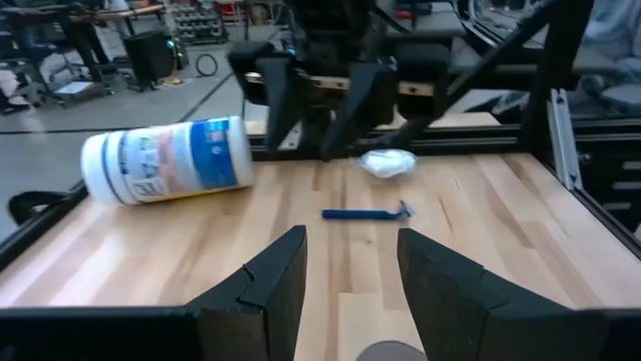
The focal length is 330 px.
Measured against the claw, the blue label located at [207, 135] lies left.
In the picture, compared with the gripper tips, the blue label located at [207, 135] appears higher.
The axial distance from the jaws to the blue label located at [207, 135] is 0.338 m.
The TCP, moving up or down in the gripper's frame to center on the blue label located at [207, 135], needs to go 0.034 m down.
